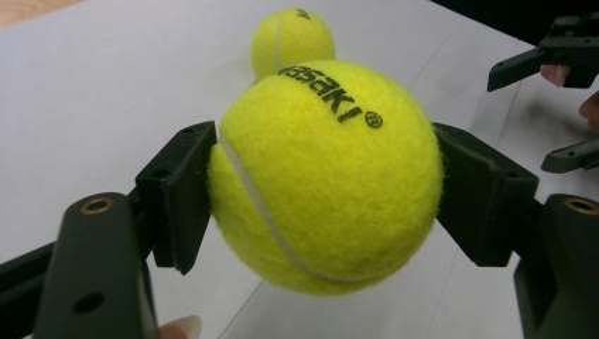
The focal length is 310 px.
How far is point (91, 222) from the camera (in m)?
0.07
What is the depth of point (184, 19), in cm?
30.5
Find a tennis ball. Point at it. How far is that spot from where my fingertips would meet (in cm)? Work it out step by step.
Where the fingertips would meet: pixel (312, 156), depth ≈ 10.8 cm
Tennis ball: pixel (291, 40), depth ≈ 21.1 cm
Ahead = object depth - fingertip depth = 21.1 - 10.8 = 10.3 cm
Right of the fingertips ≈ -1.0 cm
Down from the fingertips ≈ -8.4 cm
Total distance = sqrt(ahead^2 + right^2 + down^2) = sqrt(10.3^2 + (-1.0)^2 + (-8.4)^2) = 13.3 cm
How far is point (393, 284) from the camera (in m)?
0.18
